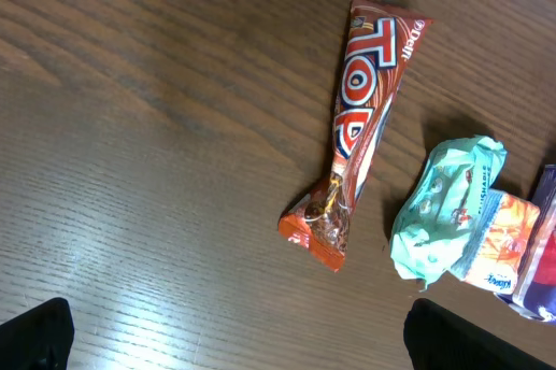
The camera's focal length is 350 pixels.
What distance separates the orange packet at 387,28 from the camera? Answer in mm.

215

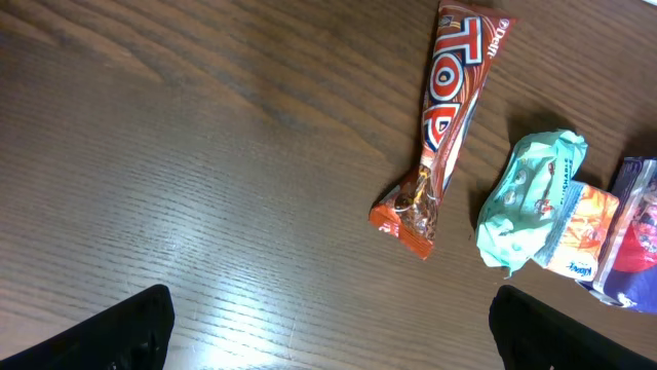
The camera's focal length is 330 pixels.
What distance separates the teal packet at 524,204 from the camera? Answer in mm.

242

